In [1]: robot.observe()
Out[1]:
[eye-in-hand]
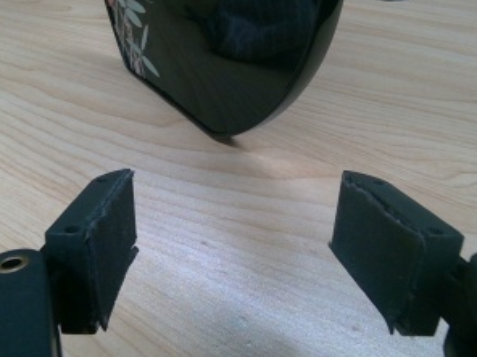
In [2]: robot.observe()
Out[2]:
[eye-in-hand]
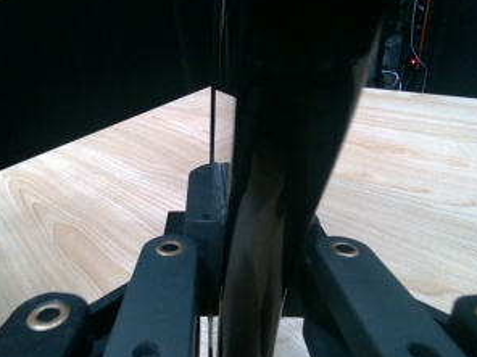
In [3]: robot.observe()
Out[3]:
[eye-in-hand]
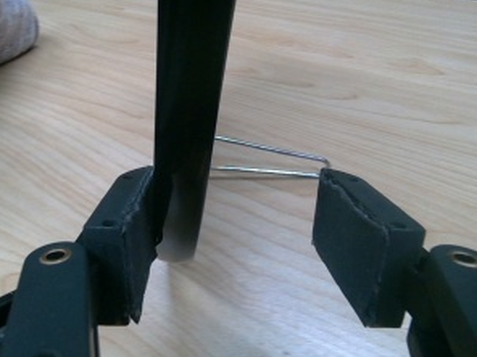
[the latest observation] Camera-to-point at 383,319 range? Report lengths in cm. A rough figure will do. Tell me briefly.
I'd say 8 cm.

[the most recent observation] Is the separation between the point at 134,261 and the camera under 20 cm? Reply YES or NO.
YES

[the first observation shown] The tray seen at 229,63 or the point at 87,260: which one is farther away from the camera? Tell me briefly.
I'd go with the tray seen at 229,63.

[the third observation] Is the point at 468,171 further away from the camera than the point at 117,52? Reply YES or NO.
NO

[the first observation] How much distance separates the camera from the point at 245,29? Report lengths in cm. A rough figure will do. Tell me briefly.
About 15 cm.

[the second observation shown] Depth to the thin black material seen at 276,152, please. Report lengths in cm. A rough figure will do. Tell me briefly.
Maybe 5 cm.

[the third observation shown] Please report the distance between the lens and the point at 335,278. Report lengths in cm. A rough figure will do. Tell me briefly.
10 cm, roughly.

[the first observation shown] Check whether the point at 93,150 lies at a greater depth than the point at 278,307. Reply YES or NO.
YES

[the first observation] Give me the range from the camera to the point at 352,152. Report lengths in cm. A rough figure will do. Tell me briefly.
20 cm from the camera.

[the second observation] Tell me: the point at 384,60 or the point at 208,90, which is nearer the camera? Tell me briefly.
The closer one is the point at 208,90.

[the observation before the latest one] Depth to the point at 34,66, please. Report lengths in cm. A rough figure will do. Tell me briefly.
I'd estimate 96 cm.

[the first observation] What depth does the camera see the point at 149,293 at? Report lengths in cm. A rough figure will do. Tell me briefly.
14 cm from the camera.

